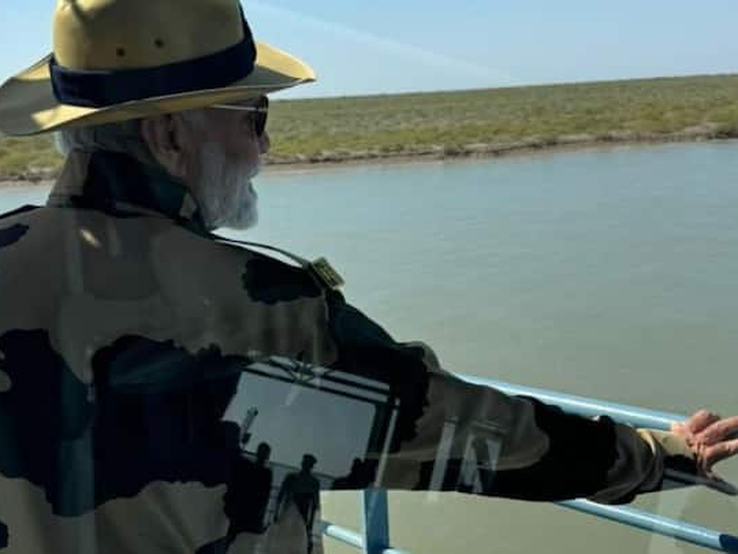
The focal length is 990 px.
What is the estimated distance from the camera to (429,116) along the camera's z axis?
4635cm

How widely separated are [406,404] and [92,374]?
0.97 ft

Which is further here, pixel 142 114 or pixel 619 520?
pixel 619 520

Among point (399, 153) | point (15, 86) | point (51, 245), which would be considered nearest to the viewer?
point (51, 245)

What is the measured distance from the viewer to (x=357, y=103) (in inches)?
3100

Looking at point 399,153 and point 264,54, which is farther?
point 399,153

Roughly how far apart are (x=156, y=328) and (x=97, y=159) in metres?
0.19

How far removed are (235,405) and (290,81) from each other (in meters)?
0.37

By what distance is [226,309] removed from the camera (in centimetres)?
92

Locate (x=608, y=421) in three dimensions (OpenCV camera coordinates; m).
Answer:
(0.25, 0.15, 1.05)

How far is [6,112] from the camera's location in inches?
45.3

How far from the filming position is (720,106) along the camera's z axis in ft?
127

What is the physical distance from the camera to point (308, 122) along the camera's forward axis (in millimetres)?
47902

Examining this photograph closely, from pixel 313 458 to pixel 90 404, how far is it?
234 mm

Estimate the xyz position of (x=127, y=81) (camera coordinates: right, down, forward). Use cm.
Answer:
(-23, -19, 96)

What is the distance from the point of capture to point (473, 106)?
5866 centimetres

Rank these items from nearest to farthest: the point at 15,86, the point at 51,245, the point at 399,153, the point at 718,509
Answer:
the point at 51,245 → the point at 15,86 → the point at 718,509 → the point at 399,153

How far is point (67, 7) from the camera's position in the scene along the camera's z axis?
100cm

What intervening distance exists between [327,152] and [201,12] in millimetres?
26612

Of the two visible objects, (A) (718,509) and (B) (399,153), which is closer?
(A) (718,509)

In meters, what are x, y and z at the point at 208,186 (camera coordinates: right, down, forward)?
(-0.17, -0.09, 1.03)

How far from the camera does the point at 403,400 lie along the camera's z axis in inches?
37.6

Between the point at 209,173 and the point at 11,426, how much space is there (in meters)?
0.31
